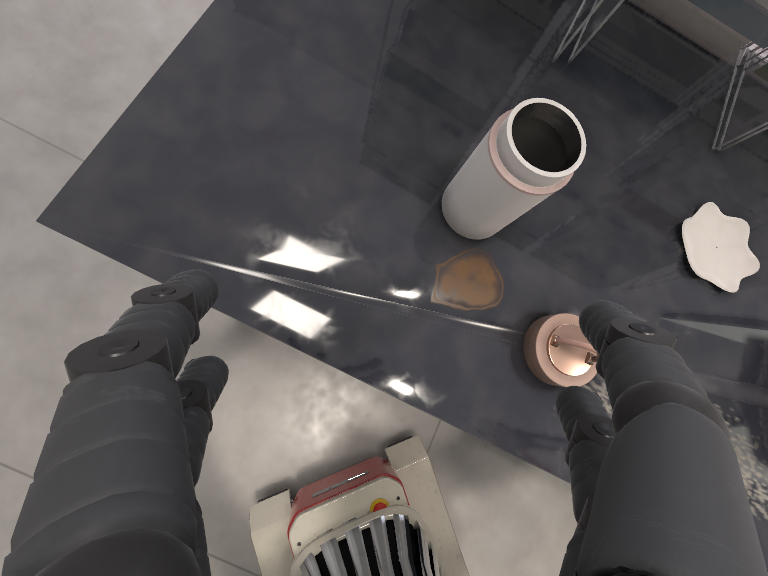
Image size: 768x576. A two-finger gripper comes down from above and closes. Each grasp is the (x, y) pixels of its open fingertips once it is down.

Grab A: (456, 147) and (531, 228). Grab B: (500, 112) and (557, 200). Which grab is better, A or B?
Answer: B

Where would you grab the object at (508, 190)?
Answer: [[485, 122], [560, 198]]

